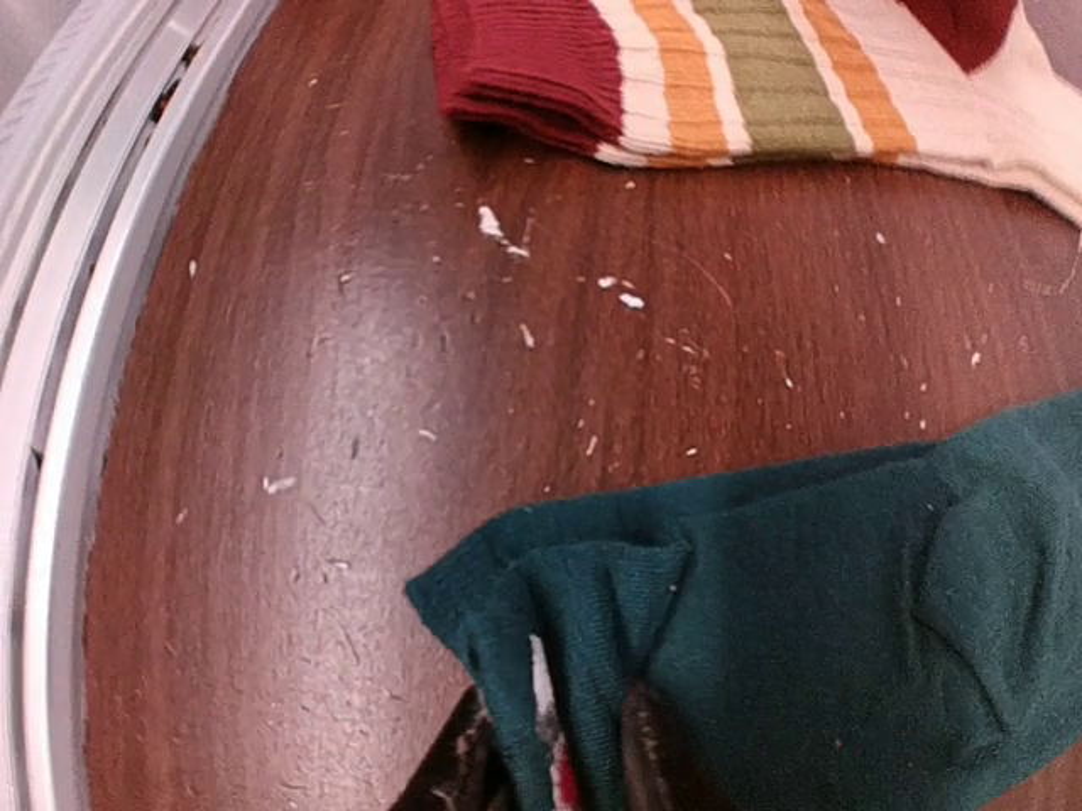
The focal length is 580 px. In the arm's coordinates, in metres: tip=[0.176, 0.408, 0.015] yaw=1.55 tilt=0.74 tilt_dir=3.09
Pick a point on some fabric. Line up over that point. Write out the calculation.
Fabric: at (854, 624)
Spot straight below the gripper: (557, 710)
Gap right in the picture ≈ 0.057 m
Gap up in the picture ≈ 0.011 m
Picture right, in the arm's axes = (cos(yaw), sin(yaw)) = (cos(1.55), sin(1.55)) = (0.021, 1.000)
Picture up, in the arm's axes = (-sin(yaw), cos(yaw)) = (-1.000, 0.021)
Move = gap right · picture right + gap up · picture up = 0.057 · (0.021, 1.000) + 0.011 · (-1.000, 0.021) = (-0.010, 0.057) m
New position = tip + move = (0.176, 0.408) + (-0.010, 0.057) = (0.166, 0.465) m
Distance to move = √((-0.010)² + 0.057²) = 0.058 m
Already lined up (within 0.02 m)? 0.058 ≥ 0.02, so no
